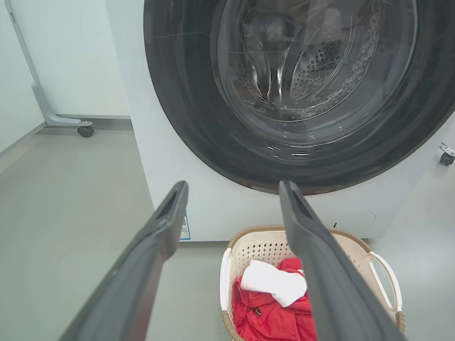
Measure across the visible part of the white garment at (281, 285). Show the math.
Actual size: about 12.6 cm
Endpoints: (245, 270), (303, 295)
Size in pixels = sqrt((303 - 245)^2 + (295 - 270)^2) = 63 px
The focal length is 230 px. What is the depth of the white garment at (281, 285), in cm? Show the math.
Distance = focal length * actual size / size in pixels = 230 * 12.6 / 63 = 46.0 cm
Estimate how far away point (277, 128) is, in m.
0.440
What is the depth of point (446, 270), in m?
0.617
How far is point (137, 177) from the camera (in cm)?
88.8
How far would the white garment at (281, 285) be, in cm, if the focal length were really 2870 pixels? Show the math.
Distance = focal length * actual size / size in pixels = 2870 * 12.6 / 63 = 574.0 cm
